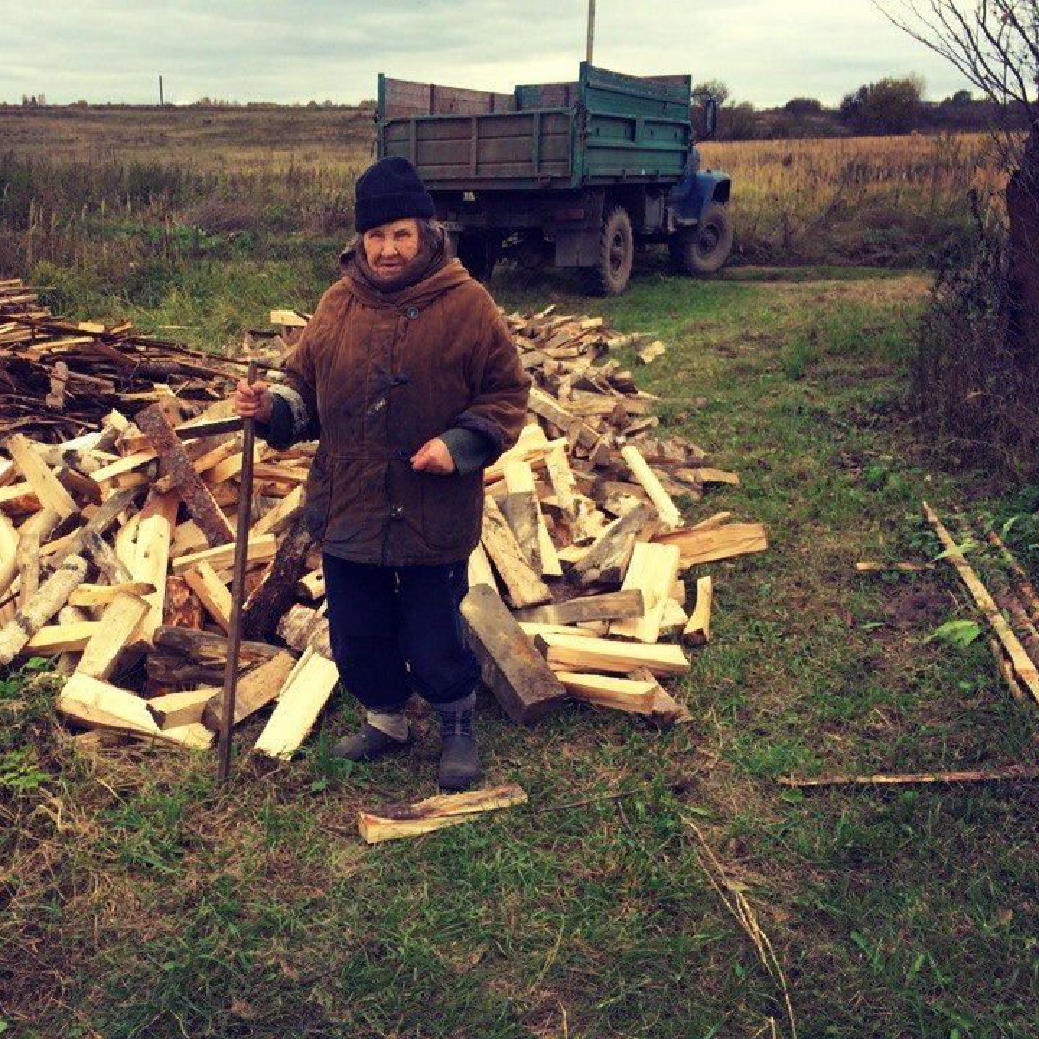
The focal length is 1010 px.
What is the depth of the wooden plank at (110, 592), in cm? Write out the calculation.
Opposite edges: (69, 596), (153, 593)
True span ≈ 36.1 cm
Span in pixels = √((153 - 69)² + (596 - 593)²) = 84 px
Depth = focal length × true span / span in pixels = 1010 × 36.1 / 84 = 434.1 cm
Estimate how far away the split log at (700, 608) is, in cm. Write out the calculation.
Opposite edges: (701, 577), (695, 645)
True span ≈ 31.3 cm
Span in pixels = √((701 - 695)² + (645 - 577)²) = 68 px
Depth = focal length × true span / span in pixels = 1010 × 31.3 / 68 = 464.9 cm
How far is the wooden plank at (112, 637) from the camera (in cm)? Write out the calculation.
Opposite edges: (136, 595), (90, 677)
True span ≈ 38.0 cm
Span in pixels = √((136 - 90)² + (677 - 595)²) = 94 px
Depth = focal length × true span / span in pixels = 1010 × 38.0 / 94 = 408.3 cm
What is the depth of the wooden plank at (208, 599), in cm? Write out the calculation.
Opposite edges: (183, 571), (229, 628)
True span ≈ 31.8 cm
Span in pixels = √((229 - 183)² + (628 - 571)²) = 73 px
Depth = focal length × true span / span in pixels = 1010 × 31.8 / 73 = 440.0 cm
